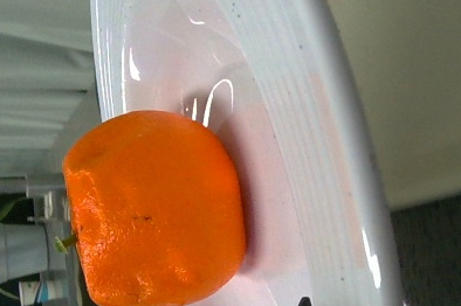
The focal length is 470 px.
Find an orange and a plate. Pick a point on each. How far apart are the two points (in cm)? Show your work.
Orange: at (151, 181), depth ≈ 14.2 cm
Plate: at (279, 95), depth ≈ 7.2 cm
Gap in the image plane ≈ 4.1 cm
Depth gap = 14.2 − 7.2 = 7.0 cm
Total distance = √(gap in the image plane² + depth gap²) = √(4.1² + 7.0²) = 8.1 cm
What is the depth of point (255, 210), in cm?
16.1
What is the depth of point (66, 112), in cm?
93.6
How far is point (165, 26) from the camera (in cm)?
16.7
